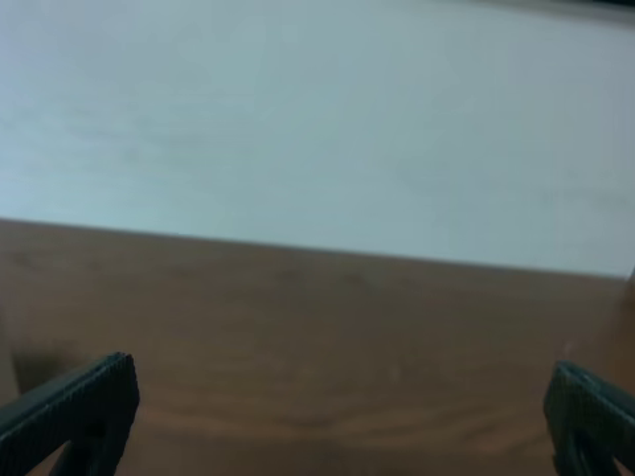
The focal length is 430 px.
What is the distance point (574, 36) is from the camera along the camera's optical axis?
1.762 feet

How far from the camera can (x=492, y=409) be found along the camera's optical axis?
38.4 centimetres

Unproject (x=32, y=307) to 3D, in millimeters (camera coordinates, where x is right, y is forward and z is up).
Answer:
(-294, 452, -72)

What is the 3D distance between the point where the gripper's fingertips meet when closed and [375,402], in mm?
309

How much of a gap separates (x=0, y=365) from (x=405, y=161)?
491 millimetres

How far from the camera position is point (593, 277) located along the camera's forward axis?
66.7 cm

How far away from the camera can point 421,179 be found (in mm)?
606

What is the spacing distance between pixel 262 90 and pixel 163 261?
256mm

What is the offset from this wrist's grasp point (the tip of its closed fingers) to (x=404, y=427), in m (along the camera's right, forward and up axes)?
(0.069, 0.261, -0.124)

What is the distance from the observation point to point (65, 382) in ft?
0.25

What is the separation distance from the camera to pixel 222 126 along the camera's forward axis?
0.57 metres

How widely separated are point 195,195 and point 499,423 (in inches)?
18.40

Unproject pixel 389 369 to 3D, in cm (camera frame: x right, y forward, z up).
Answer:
(7.2, 42.1, -13.0)

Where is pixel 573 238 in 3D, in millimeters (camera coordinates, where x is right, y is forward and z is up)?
(398, 647, -1)

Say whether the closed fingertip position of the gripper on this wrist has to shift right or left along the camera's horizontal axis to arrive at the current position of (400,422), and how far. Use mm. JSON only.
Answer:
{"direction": "right", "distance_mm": 67}

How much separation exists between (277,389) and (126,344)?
154mm

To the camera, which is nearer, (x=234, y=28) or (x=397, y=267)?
(x=234, y=28)

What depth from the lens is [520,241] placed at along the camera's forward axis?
25.50 inches

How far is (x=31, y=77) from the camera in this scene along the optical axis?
550 millimetres

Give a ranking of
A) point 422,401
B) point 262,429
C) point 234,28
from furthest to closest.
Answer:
point 234,28 > point 422,401 > point 262,429

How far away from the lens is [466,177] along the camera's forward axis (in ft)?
1.99

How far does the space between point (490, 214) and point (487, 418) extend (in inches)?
13.37

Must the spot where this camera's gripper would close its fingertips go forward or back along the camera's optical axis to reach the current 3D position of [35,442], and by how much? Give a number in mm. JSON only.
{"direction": "back", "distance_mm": 30}

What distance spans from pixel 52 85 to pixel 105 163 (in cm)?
11.1

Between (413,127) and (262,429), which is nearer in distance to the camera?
(262,429)

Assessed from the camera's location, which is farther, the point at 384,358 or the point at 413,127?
the point at 413,127

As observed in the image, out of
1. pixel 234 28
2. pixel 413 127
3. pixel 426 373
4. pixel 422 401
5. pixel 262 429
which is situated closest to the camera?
pixel 262 429
